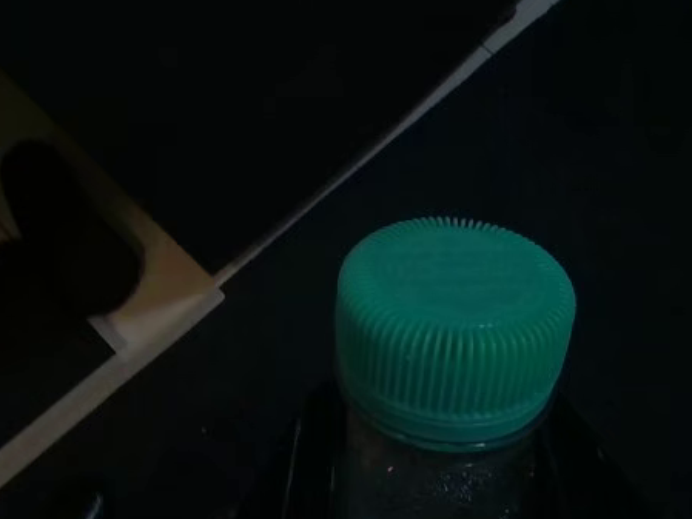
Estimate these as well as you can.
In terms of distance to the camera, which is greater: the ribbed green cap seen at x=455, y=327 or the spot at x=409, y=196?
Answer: The spot at x=409, y=196
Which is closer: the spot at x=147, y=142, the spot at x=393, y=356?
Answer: The spot at x=393, y=356
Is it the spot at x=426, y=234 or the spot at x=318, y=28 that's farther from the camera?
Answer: The spot at x=318, y=28
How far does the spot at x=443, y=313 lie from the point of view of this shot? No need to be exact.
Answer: 7 cm
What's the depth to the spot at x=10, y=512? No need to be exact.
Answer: 64 cm
